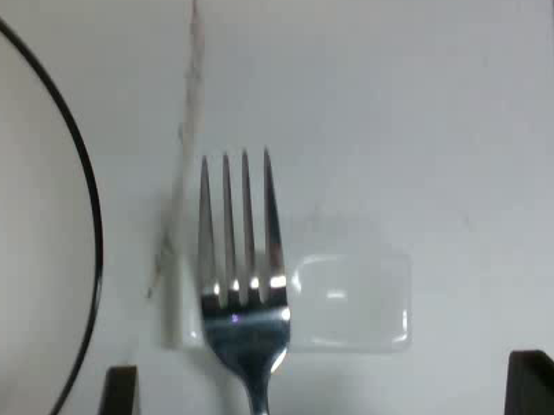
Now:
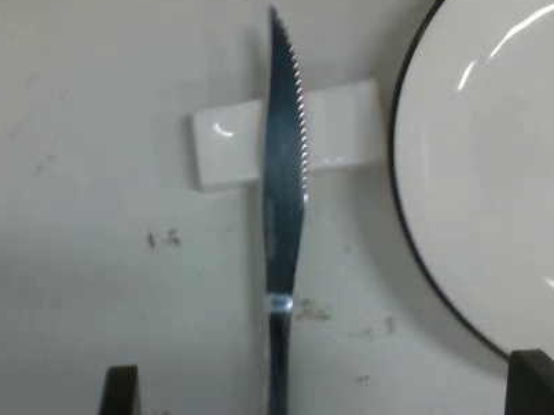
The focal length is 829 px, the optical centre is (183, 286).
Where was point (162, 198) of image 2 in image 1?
out of view
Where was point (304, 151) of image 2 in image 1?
out of view
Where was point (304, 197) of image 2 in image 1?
out of view
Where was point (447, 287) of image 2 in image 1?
out of view
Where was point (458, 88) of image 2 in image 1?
out of view
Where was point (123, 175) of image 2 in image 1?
out of view
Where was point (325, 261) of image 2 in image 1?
out of view
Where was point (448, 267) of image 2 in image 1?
out of view
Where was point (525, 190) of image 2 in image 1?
out of view
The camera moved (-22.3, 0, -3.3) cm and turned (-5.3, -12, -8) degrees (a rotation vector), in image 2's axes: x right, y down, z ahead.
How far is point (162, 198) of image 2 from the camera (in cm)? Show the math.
In image 1: out of view, so can't triangulate
Depth by eye ~ 34.2 cm
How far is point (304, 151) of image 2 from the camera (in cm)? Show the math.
In image 1: out of view, so can't triangulate
Depth by eye ~ 31.7 cm
